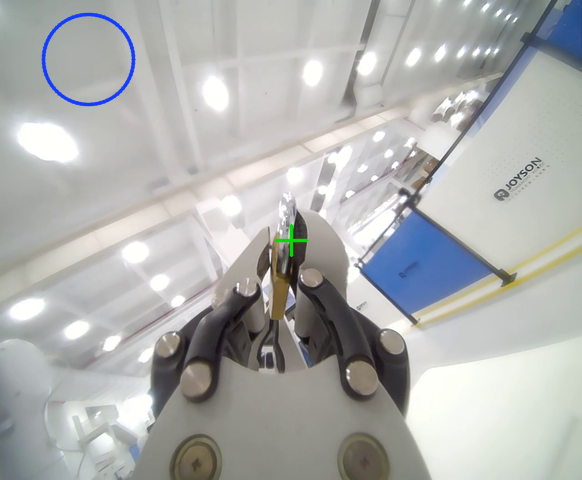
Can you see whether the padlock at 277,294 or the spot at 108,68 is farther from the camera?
the spot at 108,68

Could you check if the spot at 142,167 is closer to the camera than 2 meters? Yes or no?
no

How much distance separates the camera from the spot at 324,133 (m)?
roughly 4.98 meters

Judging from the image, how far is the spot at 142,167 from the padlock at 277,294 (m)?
roughly 3.99 meters

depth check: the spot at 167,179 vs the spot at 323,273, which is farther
the spot at 167,179

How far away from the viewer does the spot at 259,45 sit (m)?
roughly 3.21 meters

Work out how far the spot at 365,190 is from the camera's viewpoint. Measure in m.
roughly 7.64 meters

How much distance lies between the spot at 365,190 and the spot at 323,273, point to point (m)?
roughly 8.18 meters

